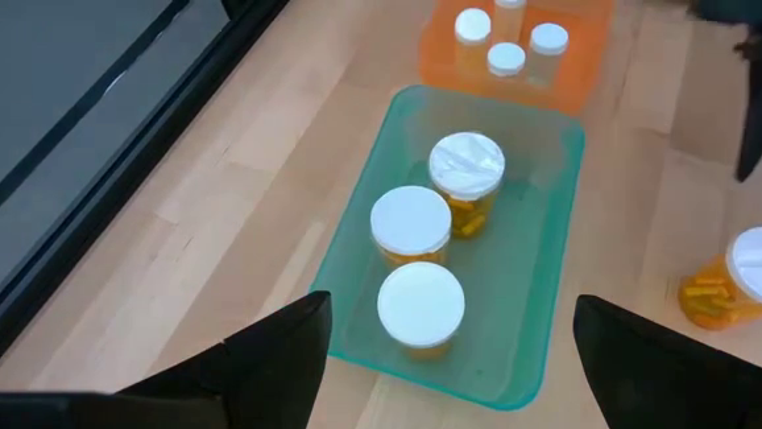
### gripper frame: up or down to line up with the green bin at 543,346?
Go down.

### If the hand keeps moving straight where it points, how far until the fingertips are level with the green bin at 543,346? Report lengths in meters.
The green bin at 543,346: 0.141 meters.

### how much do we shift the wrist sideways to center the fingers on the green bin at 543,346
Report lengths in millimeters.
About 73 millimeters to the right, I think.

